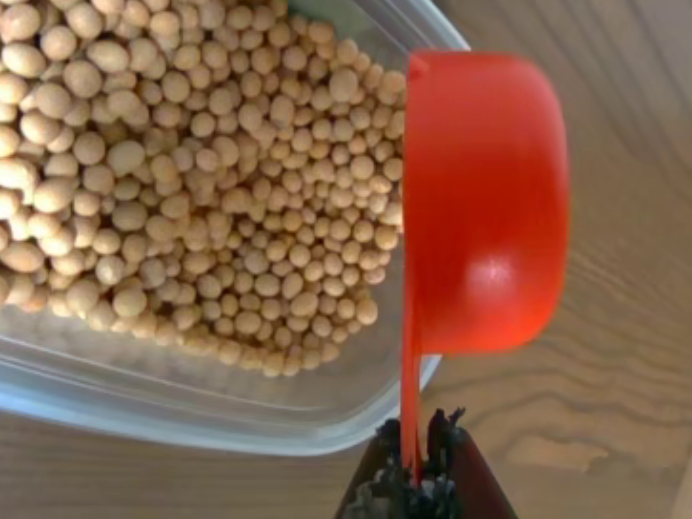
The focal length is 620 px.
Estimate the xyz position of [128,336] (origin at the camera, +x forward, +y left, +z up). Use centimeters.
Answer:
(15.5, 5.2, -1.9)

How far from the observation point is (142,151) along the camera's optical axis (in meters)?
0.143

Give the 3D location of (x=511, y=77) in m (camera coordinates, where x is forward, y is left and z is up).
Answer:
(0.102, -0.028, 0.031)

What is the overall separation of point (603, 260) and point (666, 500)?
283mm

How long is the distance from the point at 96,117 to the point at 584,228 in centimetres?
27.6

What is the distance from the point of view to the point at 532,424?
35.4 centimetres

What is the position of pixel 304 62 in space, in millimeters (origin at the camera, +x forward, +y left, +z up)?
(161, 10, 51)

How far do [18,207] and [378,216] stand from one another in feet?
0.320

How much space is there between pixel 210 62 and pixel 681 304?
41.1 centimetres

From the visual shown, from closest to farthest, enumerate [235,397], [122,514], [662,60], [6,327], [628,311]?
[6,327], [235,397], [122,514], [662,60], [628,311]

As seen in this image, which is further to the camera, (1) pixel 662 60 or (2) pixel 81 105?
(1) pixel 662 60

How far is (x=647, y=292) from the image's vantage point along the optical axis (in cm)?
40.1

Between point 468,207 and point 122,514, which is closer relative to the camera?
point 468,207

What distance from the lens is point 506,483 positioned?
352 millimetres

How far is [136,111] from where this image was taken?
139 mm

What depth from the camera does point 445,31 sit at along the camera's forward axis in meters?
0.160

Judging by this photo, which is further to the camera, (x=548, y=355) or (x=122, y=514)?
(x=548, y=355)

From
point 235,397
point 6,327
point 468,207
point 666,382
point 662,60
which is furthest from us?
point 666,382

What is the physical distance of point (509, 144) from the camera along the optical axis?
0.096 metres

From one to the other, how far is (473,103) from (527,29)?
0.203 metres

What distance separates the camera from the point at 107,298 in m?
0.153

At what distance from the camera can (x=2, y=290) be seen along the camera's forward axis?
130 millimetres
